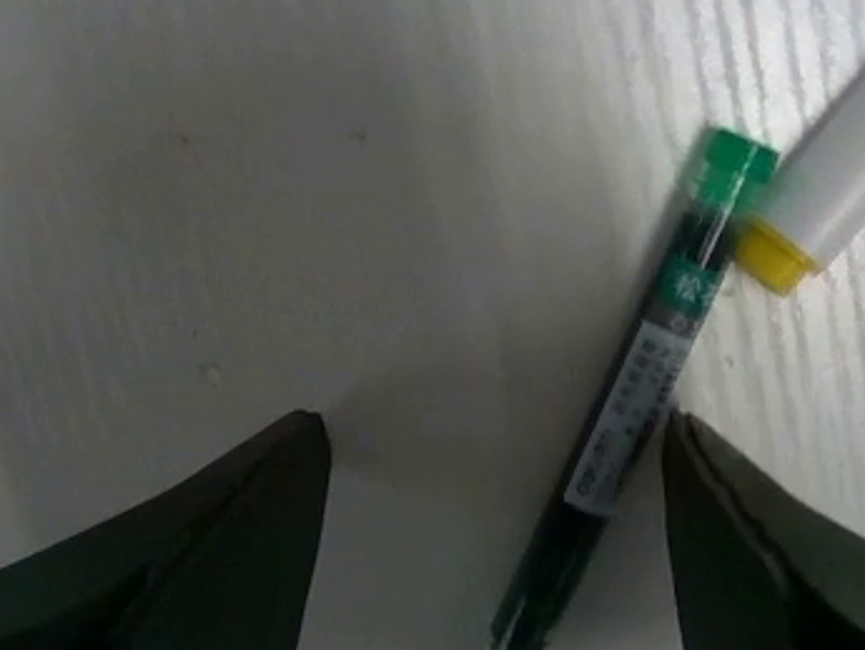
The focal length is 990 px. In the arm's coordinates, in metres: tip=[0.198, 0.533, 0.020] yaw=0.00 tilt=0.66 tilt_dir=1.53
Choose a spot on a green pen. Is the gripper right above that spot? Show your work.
Green pen: at (615, 435)
Spot straight below the gripper: (493, 432)
Offset right in the picture ≈ 0.018 m
Offset up in the picture ≈ 0.001 m
Picture right, in the arm's axes = (cos(yaw), sin(yaw)) = (cos(0.00), sin(0.00)) = (1.000, 0.000)
Picture up, in the arm's axes = (-sin(yaw), cos(yaw)) = (0.000, 1.000)
Move = offset right × picture right + offset up × picture up = 0.018 × (1.000, 0.000) + 0.001 × (0.000, 1.000) = (0.018, 0.001) m
New position = tip + move = (0.198, 0.533) + (0.018, 0.001) = (0.216, 0.534) m
Distance to move = √(0.018² + 0.001²) = 0.018 m
Lined up (within 0.02 m)? 0.018 < 0.02, so yes
